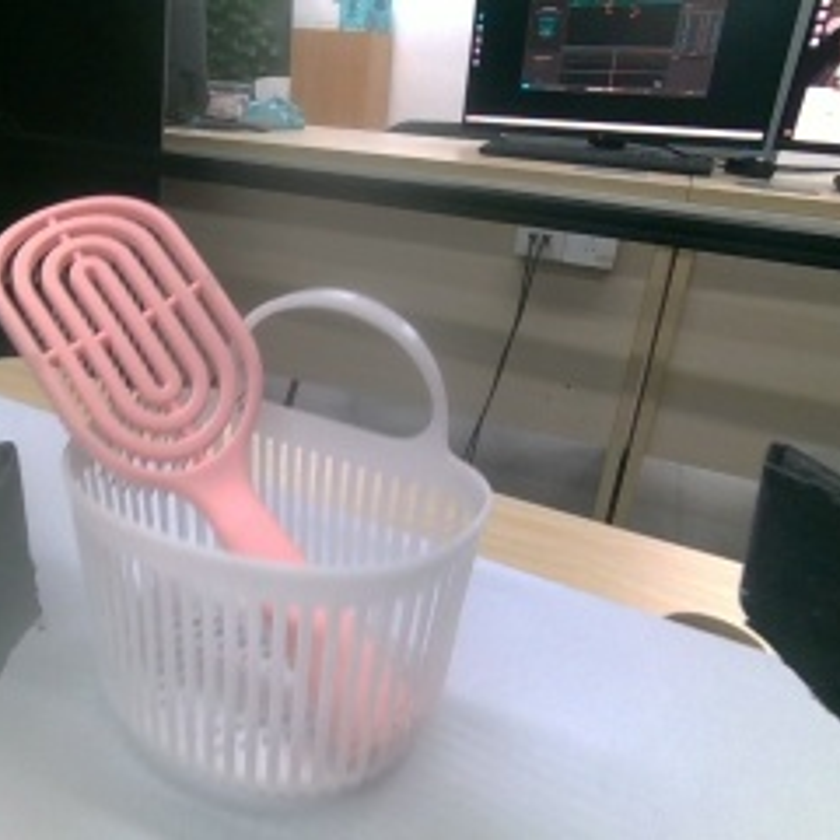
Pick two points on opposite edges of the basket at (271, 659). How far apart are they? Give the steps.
True size: about 13.3 cm
Edge pixels: (97, 635), (477, 474)
Apparent size = sqrt((477 - 97)^2 + (635 - 474)^2) = 413 px
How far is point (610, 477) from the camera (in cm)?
146.3
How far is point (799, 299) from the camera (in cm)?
119.5
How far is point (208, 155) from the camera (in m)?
1.243
